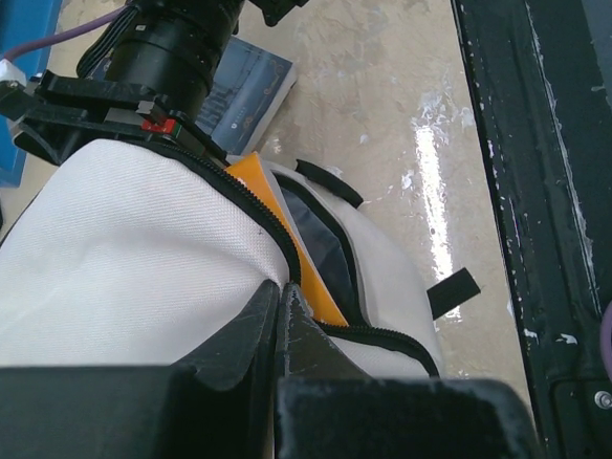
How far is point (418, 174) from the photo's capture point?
15.14 inches

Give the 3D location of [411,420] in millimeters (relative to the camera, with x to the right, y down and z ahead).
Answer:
(8, 15, 32)

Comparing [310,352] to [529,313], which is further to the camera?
[529,313]

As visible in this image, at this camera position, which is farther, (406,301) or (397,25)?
(397,25)

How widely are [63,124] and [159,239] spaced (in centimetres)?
11.1

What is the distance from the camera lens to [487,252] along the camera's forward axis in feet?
1.182

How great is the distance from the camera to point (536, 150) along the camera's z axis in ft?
1.216

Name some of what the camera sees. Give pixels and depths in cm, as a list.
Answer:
- zipper (289, 249): 15.4 cm

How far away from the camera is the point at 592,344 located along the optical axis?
328mm

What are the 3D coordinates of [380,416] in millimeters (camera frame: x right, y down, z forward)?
(6, 15, 32)

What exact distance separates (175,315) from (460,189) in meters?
0.304

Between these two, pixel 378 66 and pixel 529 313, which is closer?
pixel 529 313

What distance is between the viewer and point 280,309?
0.121 meters

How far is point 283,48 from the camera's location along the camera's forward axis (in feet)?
1.429

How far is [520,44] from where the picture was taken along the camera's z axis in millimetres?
396

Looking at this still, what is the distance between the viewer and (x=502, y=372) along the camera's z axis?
33.6cm

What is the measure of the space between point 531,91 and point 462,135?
0.077 meters

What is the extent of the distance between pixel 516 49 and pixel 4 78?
425 millimetres
